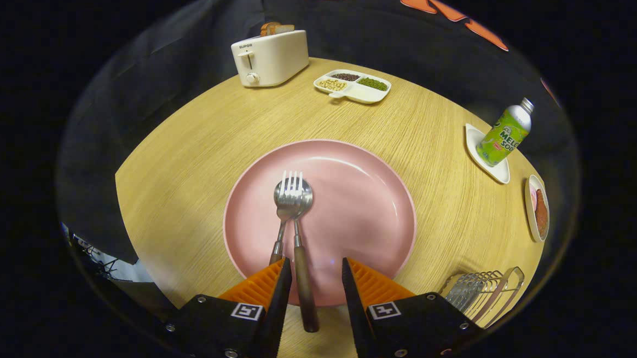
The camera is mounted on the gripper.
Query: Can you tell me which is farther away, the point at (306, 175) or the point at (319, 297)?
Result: the point at (306, 175)
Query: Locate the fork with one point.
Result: (286, 204)
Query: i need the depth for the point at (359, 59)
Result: 514 mm
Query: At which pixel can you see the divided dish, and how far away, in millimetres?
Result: (352, 86), 326 mm
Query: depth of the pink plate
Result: 190 mm
